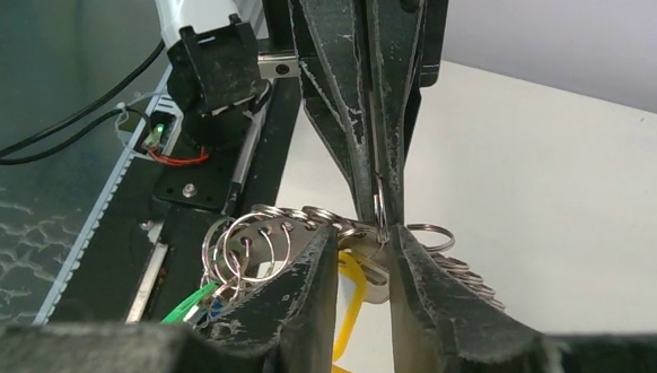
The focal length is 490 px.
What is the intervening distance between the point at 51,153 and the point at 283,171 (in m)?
0.24

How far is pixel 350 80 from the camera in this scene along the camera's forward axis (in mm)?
156

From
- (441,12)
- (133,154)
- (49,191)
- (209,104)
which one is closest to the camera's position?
(441,12)

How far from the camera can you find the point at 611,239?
0.57 meters

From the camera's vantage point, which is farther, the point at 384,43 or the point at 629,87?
the point at 629,87

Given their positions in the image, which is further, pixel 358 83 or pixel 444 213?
pixel 444 213

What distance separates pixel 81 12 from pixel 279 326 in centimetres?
70.0

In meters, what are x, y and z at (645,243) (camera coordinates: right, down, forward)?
(0.399, 0.072, 0.577)

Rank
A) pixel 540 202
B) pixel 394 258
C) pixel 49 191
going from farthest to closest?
pixel 540 202 → pixel 49 191 → pixel 394 258

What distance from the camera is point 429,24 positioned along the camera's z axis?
18.6cm

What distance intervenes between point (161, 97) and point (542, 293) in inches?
19.26

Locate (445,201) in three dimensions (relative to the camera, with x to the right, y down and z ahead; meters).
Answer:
(0.139, 0.018, 0.568)

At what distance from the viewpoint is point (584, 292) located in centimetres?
52.3

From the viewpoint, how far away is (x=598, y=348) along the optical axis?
0.03 meters

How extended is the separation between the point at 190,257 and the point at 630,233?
1.723 ft

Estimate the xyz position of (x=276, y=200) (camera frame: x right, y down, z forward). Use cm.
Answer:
(-5.6, 1.5, 54.0)

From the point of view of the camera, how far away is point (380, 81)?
15.6 centimetres

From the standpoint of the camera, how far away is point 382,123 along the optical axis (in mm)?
157

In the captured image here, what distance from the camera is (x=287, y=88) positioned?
0.64 metres

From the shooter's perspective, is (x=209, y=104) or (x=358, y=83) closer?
(x=358, y=83)

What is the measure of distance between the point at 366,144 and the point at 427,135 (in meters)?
0.49

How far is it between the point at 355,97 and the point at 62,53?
0.57 metres

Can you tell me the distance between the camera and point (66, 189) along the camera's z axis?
0.50 metres
